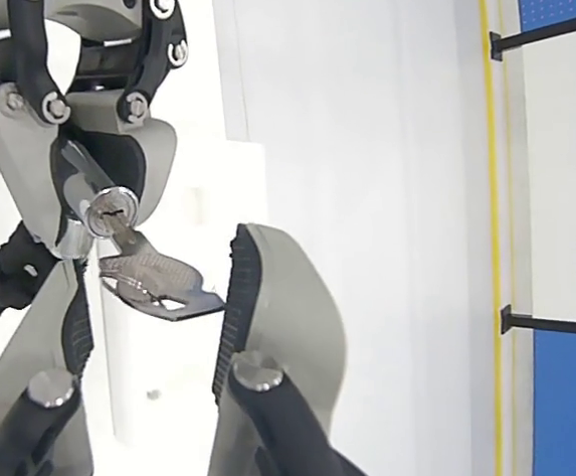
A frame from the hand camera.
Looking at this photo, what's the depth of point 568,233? 315.4 cm
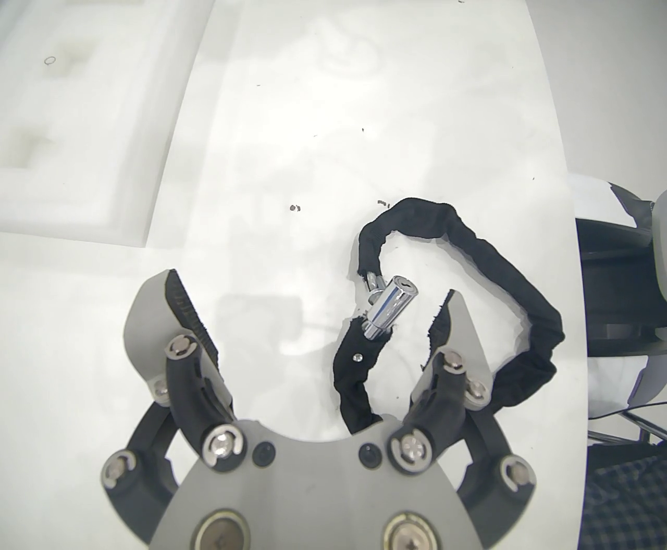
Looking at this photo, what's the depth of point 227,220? 21.4 cm
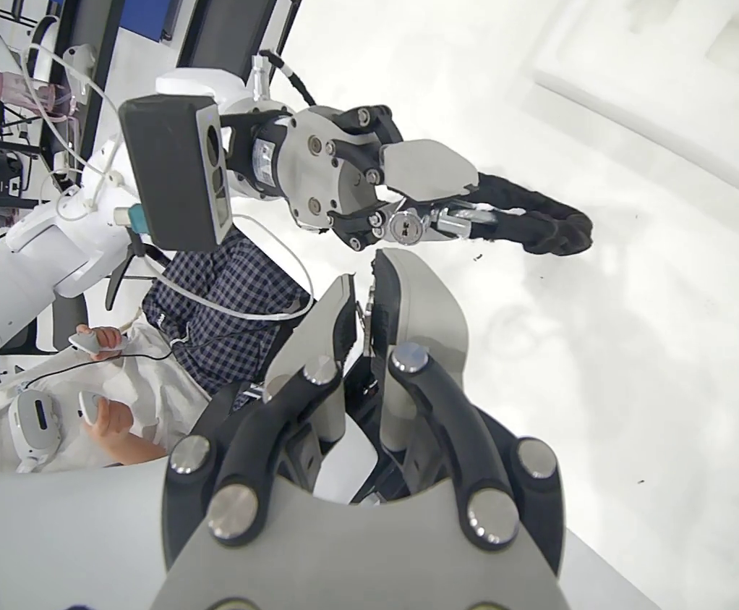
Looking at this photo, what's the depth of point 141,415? 78.7 cm
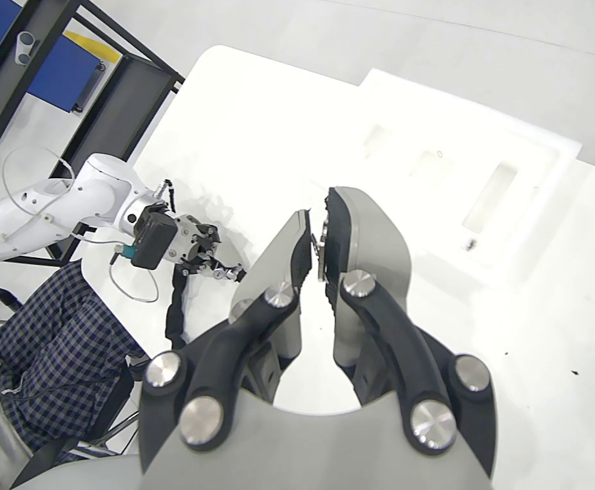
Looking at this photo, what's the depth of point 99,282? 68.7 cm
